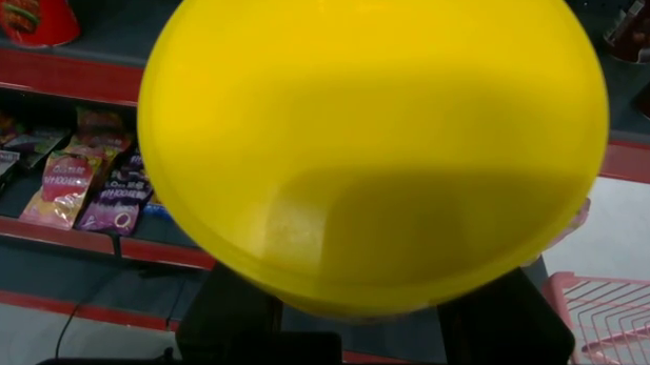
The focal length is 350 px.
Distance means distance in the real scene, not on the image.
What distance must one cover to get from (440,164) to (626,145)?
42.3 cm

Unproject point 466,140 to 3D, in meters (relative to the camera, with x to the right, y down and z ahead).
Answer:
(0.026, -0.008, 0.064)

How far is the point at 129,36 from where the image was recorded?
0.38 meters

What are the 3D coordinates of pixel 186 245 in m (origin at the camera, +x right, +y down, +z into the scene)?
(-0.274, 0.126, 0.686)

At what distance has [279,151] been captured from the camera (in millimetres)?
64

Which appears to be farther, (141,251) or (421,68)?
(141,251)

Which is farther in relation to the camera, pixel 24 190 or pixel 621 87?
pixel 24 190

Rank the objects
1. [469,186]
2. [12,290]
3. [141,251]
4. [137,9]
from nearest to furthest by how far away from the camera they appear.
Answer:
[469,186] → [137,9] → [141,251] → [12,290]

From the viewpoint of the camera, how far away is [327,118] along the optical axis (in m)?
0.07

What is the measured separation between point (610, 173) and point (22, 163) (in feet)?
3.45

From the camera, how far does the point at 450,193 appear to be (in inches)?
2.42

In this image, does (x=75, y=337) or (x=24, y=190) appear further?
(x=75, y=337)

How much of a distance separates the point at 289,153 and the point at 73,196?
2.738 feet

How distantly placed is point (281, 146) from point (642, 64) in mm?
598

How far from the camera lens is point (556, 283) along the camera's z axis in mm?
491

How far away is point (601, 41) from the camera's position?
18.58 inches

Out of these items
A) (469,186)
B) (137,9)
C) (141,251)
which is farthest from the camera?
(141,251)

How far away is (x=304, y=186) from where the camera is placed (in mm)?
62

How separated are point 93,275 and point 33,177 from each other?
38.4 centimetres

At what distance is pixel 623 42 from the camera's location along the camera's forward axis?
1.463ft

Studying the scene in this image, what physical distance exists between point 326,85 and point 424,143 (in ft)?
0.07

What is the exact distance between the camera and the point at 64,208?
0.71m

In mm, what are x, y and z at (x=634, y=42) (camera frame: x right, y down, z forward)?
(393, -178, 438)
